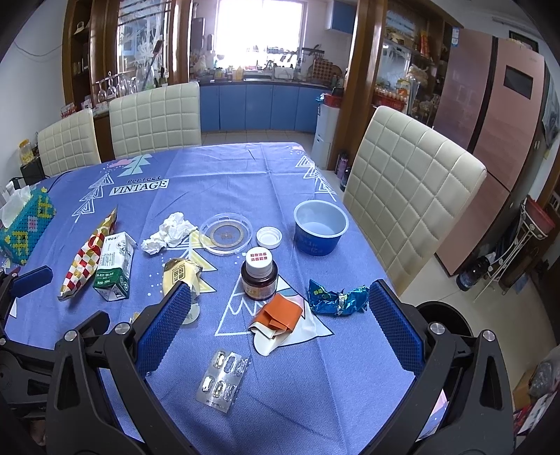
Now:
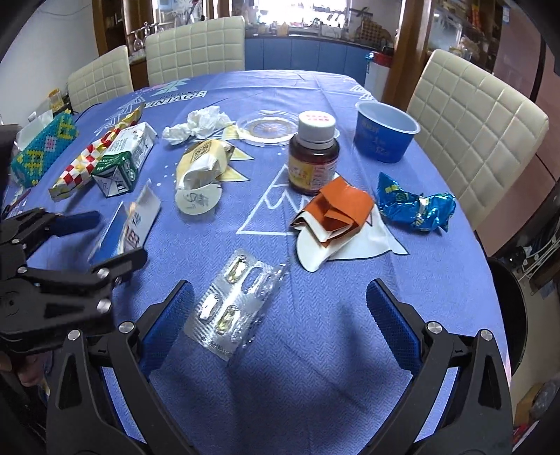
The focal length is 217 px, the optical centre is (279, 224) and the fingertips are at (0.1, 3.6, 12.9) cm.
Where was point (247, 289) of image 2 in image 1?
[228, 370]
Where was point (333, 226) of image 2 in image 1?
[275, 328]
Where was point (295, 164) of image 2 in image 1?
[247, 286]
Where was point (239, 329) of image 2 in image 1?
[227, 393]
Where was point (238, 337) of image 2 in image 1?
[228, 398]
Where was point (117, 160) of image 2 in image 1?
[114, 278]
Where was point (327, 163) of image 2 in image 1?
[269, 284]
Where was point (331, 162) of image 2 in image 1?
[272, 282]
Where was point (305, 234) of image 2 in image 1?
[258, 334]
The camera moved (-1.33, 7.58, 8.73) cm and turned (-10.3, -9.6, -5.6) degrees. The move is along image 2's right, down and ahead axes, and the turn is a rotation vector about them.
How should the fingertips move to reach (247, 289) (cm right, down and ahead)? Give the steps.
Same point in image 1: (228, 370)
Lens distortion: too large to triangulate
Estimated depth ≈ 14.1 cm
Right of the camera ≈ -2.2 cm
Down from the camera ≈ 4.4 cm
Offset = (right, down, depth) − fingertips = (-2.2, 4.4, 14.1) − (0.1, 3.6, 12.9) = (-2.3, 0.8, 1.2) cm
If I closed now, would that point be between the fingertips? maybe
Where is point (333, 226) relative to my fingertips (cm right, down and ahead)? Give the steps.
Same point in image 1: (275, 328)
Lens distortion: too large to triangulate
Estimated depth ≈ 15.3 cm
Right of the camera = (x − centre x) × depth / focal length = (333 − 279) × 15.3 / 217 = 3.8 cm
Down from the camera = (y − centre y) × depth / focal length = (226 − 224) × 15.3 / 217 = 0.1 cm
Offset = (right, down, depth) − fingertips = (3.8, 0.1, 15.3) − (0.1, 3.6, 12.9) = (3.7, -3.5, 2.4) cm
If I closed now, would that point be between the fingertips? no
